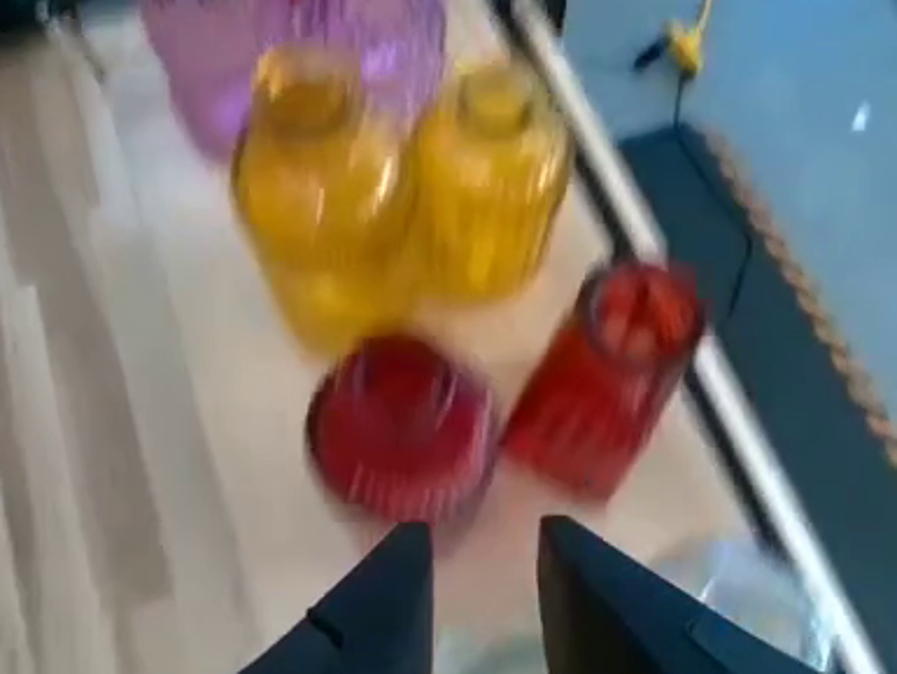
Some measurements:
<question>Imagine looking back at the camera from the far side of the scene. Would the yellow vase seen at <322, 190> be on your left or right compared to the red vase seen at <609, 374>?
A: right
B: left</question>
<answer>A: right</answer>
<question>If the picture were rotated 270 degrees clockwise, would the red vase seen at <609, 374> appear above or below the yellow vase seen at <322, 190>?
A: below
B: above</question>
<answer>B: above</answer>
